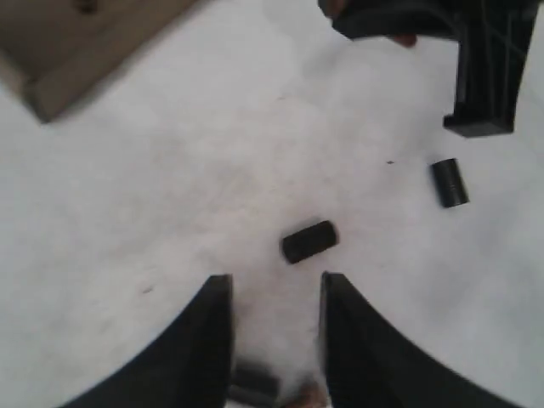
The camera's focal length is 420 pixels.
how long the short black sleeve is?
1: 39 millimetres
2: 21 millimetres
1
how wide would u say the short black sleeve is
18 millimetres
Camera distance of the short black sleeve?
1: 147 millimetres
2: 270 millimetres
2
